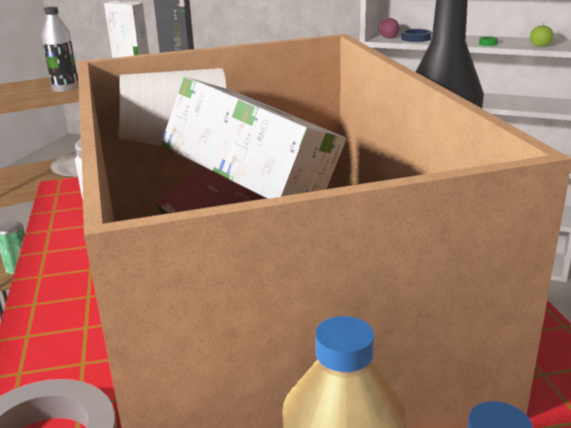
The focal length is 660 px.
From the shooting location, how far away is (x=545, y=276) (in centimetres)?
46.1

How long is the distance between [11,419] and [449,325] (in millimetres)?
345

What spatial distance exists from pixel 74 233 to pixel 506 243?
55.8cm

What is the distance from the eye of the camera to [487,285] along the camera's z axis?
45.0 cm

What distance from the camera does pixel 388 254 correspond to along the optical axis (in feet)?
1.362

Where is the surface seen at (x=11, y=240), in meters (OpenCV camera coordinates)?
(-0.665, 0.063, 1.599)

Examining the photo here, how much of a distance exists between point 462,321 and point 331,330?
14.9 cm

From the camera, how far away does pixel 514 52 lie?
2068 millimetres

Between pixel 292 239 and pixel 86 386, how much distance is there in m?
0.253

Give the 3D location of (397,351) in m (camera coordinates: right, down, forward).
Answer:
(0.076, 0.094, 0.453)

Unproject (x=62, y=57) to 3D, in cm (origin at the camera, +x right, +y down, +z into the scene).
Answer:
(-50.9, -35.7, 150.5)

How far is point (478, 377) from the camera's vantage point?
1.597 ft

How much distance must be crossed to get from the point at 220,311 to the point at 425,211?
0.139 meters

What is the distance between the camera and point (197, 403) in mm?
424

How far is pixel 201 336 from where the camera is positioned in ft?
1.321

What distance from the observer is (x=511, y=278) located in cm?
45.3

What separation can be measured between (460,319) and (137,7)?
1.271m

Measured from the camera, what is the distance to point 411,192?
0.400m
